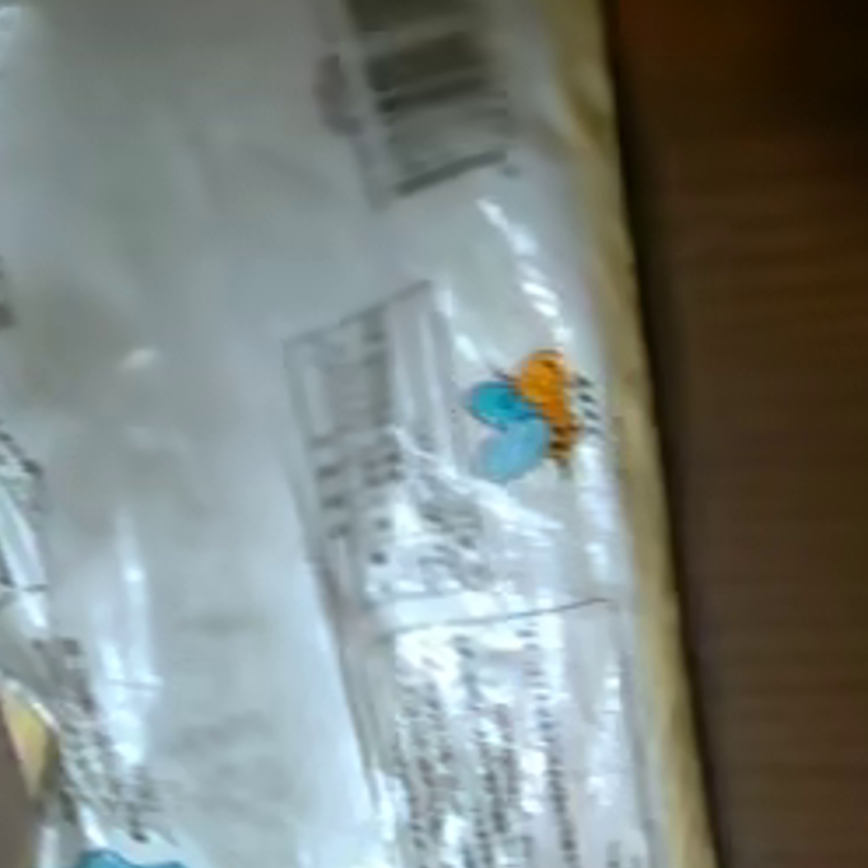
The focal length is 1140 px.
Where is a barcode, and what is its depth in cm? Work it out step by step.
Location: (411, 12)
Endpoints: (366, 76), (485, 48)
Size in pixels = √((485 - 366)² + (76 - 48)²) = 122 px
True size ≈ 1.3 cm
Distance = focal length × true size / size in pixels = 1140 × 1.3 / 122 = 12.1 cm
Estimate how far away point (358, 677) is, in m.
0.149
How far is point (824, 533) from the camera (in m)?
0.171
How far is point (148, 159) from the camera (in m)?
0.119
